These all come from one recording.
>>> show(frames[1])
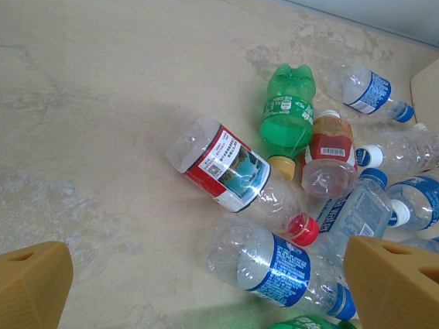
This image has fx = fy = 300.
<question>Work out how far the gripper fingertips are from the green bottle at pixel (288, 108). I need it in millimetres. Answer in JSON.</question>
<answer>{"value_mm": 280}</answer>
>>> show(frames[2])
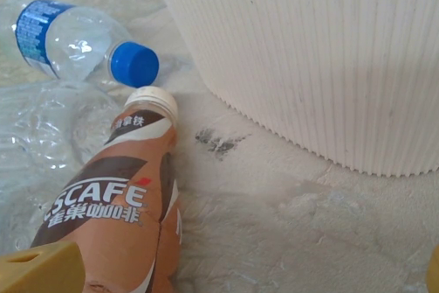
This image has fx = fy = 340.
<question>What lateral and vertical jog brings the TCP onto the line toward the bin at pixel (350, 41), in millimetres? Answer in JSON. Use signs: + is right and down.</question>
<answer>{"right_mm": 33, "down_mm": -48}</answer>
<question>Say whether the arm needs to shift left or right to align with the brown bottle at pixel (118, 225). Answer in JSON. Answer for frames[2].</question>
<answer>{"value": "left"}</answer>
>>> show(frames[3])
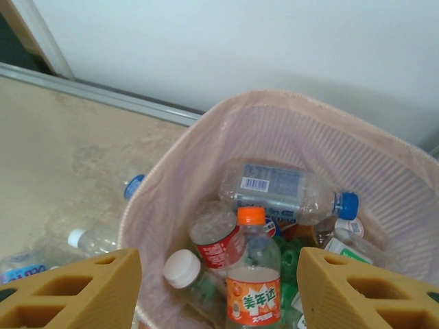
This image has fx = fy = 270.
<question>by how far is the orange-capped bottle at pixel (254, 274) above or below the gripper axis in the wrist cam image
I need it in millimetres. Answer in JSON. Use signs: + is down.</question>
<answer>{"down_mm": 150}</answer>
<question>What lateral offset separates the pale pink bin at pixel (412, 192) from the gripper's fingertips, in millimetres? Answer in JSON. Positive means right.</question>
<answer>{"right_mm": 188}</answer>
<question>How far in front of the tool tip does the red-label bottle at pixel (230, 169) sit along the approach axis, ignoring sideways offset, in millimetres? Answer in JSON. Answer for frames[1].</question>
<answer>{"value_mm": 165}</answer>
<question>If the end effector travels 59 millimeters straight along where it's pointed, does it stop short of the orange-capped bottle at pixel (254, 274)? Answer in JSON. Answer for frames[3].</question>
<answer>{"value": true}</answer>
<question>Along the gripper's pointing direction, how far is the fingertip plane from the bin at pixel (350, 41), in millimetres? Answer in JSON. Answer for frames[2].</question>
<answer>{"value_mm": 52}</answer>
